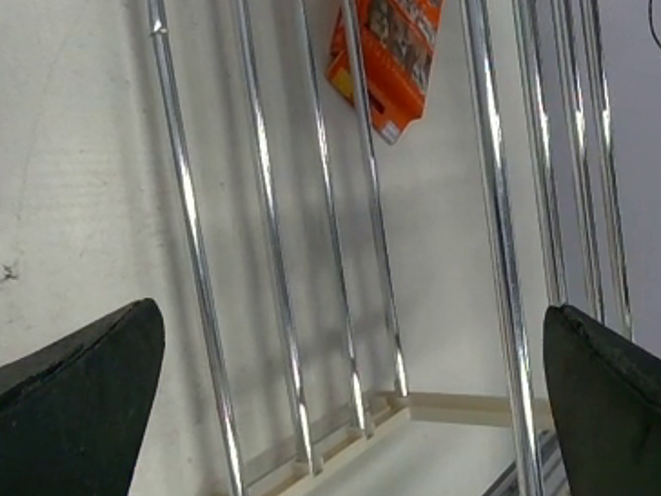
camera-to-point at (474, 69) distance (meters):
0.262
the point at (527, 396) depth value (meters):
0.278
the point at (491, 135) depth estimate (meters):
0.264
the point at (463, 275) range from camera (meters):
0.661
